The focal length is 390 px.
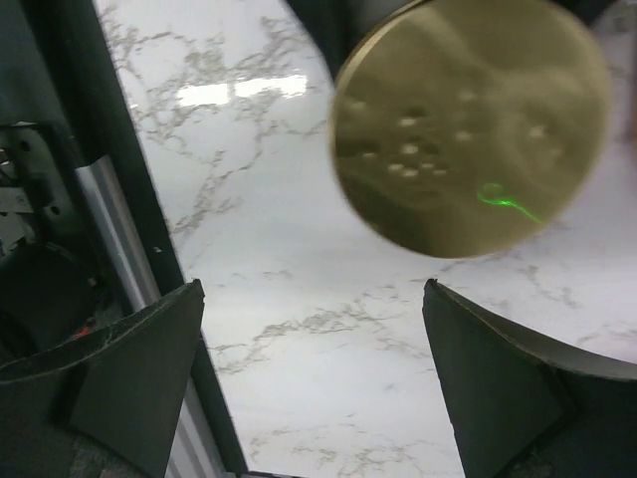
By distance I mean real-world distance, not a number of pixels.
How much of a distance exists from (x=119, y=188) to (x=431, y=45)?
0.219 m

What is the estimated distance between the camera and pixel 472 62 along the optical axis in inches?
4.25

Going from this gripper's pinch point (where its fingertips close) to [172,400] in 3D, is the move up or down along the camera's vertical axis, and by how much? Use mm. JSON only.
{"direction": "down", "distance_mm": 28}

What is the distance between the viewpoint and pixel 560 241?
0.669 ft

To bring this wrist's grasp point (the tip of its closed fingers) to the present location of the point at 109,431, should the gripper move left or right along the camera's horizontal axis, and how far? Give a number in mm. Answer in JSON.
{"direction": "left", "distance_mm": 42}

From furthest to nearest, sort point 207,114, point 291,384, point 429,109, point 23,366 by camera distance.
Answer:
point 291,384 → point 207,114 → point 429,109 → point 23,366

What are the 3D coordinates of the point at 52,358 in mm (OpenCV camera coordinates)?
(-55, 25, 80)

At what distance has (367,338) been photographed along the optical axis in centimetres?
26.0

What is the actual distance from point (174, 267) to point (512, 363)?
0.240m

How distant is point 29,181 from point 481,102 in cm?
25.4

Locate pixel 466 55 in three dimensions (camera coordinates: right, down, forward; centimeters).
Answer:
(4.1, -5.1, 10.7)

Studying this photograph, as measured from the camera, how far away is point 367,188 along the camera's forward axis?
13.2 centimetres

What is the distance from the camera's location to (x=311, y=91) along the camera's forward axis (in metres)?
0.188

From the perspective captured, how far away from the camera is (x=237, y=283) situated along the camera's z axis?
0.257m

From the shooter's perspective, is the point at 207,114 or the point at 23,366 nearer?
the point at 23,366

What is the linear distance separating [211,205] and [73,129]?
0.088 meters

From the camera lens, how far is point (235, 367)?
0.982 feet

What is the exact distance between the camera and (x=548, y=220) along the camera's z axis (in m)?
0.128

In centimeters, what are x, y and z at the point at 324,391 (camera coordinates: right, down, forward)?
(0.6, 11.5, 29.5)

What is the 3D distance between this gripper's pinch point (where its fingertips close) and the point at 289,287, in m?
0.103

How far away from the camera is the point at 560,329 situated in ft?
0.757

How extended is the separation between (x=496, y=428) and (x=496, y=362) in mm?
16

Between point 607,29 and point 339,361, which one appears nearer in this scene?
point 607,29

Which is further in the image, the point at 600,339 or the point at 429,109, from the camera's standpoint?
the point at 600,339

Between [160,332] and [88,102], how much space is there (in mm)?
176

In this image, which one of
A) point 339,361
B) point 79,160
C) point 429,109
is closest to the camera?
point 429,109

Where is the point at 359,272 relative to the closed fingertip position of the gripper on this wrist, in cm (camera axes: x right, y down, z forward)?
(2.8, -0.1, 8.6)
